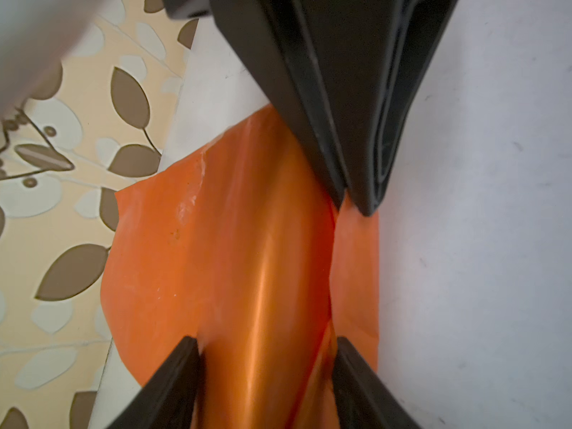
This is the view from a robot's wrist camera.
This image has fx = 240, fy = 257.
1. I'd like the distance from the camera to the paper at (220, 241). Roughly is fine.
11 centimeters.
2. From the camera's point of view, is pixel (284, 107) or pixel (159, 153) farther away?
Pixel (159, 153).
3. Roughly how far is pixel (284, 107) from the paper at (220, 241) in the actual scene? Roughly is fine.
6 centimeters.
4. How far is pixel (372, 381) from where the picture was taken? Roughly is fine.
7 centimeters.
